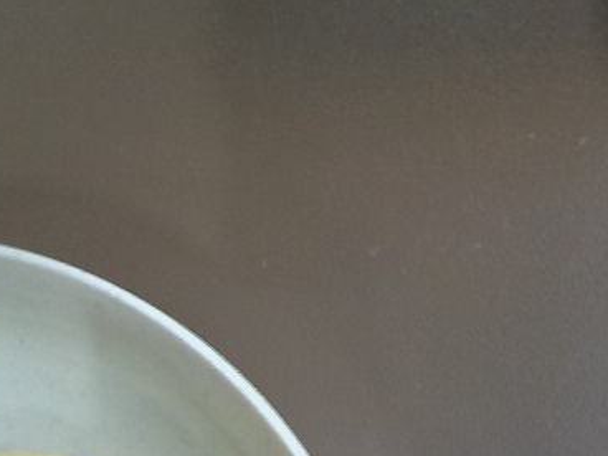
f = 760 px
1. What's the depth to pixel <521, 19>?
15.9 cm
2. At what distance from the camera does pixel <114, 58> appear?
17.7 cm
3. the depth at pixel <562, 80>?
15.8 cm
4. Estimate the distance between the camera and pixel <248, 309>.
17.2 cm
